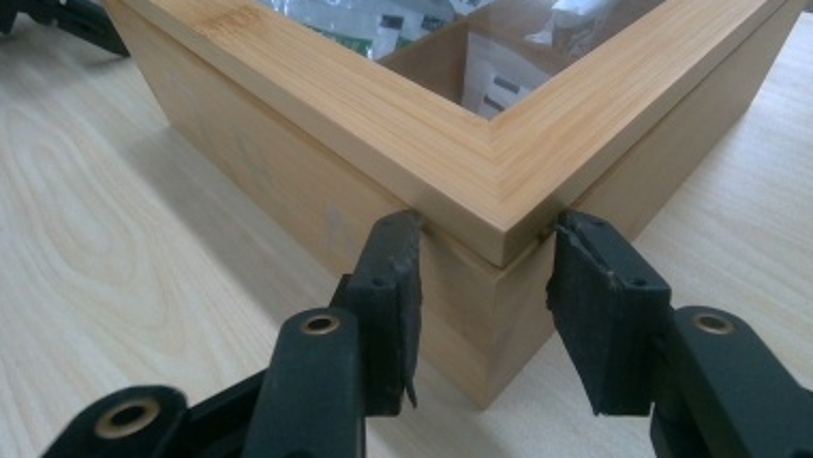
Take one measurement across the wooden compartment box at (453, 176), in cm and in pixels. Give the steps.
Physical size: about 12.1 cm
Edge pixels: (453, 24), (453, 379)
Apparent size = 379 - 24 = 355 px
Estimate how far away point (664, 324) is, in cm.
7.0
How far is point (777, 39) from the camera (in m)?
0.207
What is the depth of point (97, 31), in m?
0.288
